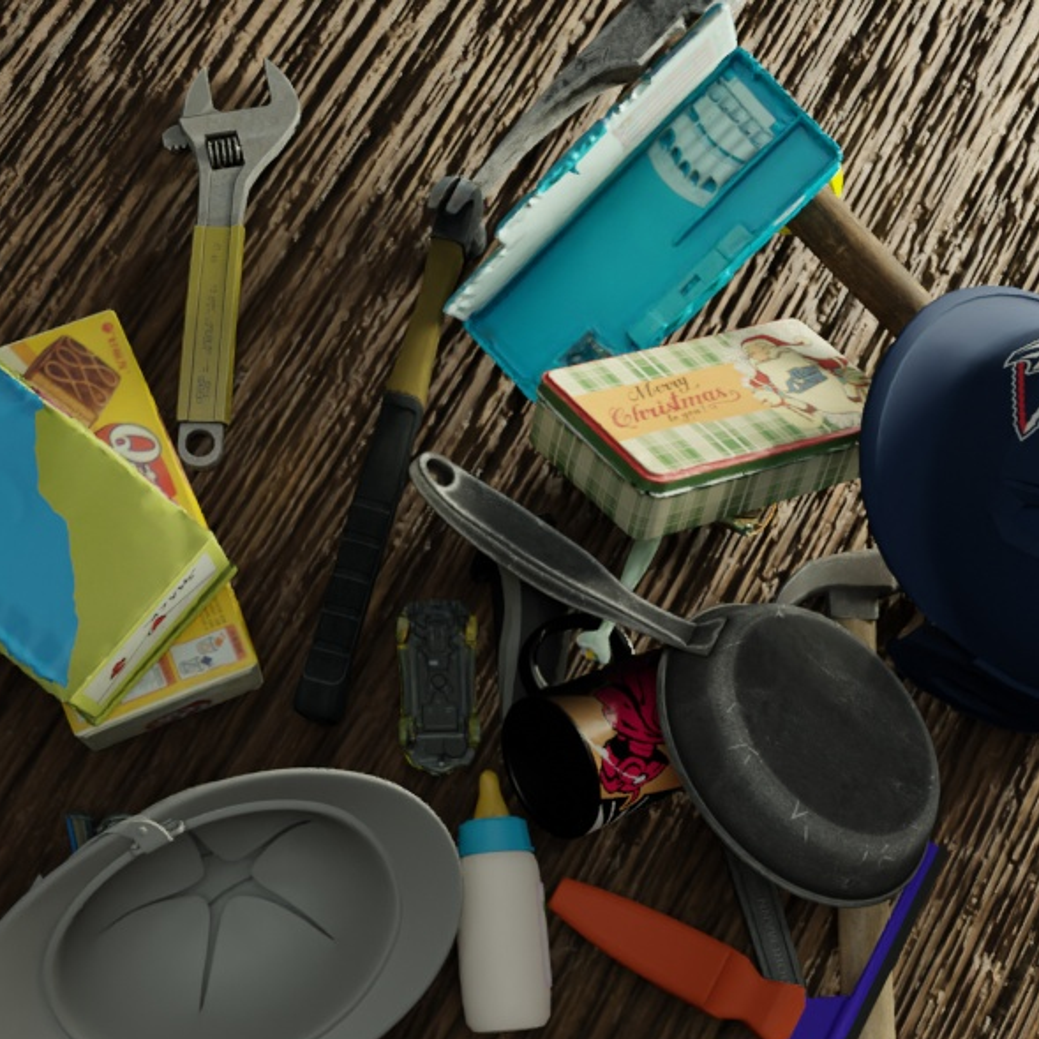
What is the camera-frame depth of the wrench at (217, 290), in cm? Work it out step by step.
Opposite edges: (269, 61), (180, 457)
Physical span parallel to the image plane ≈ 25.0 cm
Apparent span = √((269 - 180)² + (457 - 61)²) = 406 px
Focal length ≈ 1620 px
Depth = focal length · physical span / apparent span = 1620 · 25.0 / 406 = 99.8 cm
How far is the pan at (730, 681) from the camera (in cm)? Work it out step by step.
Opposite edges: (440, 454), (834, 905)
Physical span parallel to the image plane ≈ 32.6 cm
Apparent span = √((834 - 440)² + (905 - 454)²) = 599 px
Depth = focal length · physical span / apparent span = 1620 · 32.6 / 599 = 88.2 cm
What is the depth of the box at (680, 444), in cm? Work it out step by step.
Opposite edges: (537, 451), (867, 379)
Physical span parallel to the image plane ≈ 19.4 cm
Apparent span = √((867 - 537)² + (451 - 379)²) = 338 px
Depth = focal length · physical span / apparent span = 1620 · 19.4 / 338 = 93.0 cm
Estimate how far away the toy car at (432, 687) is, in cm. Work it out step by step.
Opposite edges: (436, 599), (439, 775)
Physical span parallel to the image plane ≈ 10.3 cm
Apparent span = √((439 - 436)² + (775 - 599)²) = 176 px
Depth = focal length · physical span / apparent span = 1620 · 10.3 / 176 = 94.8 cm
